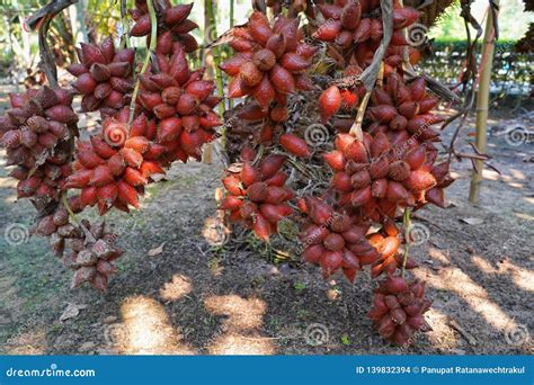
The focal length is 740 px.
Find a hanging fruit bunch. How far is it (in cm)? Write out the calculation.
Pixel: (268, 70)
Edges: (264, 142), (266, 17)
Size in the image = sqrt((266 - 264)^2 + (142 - 17)^2) = 125 px
Real size ≈ 24.0 cm
Distance = focal length * real size / size in the image = 740 * 24.0 / 125 = 142.1 cm
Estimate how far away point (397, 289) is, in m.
1.885
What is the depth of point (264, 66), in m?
1.401
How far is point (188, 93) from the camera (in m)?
1.497
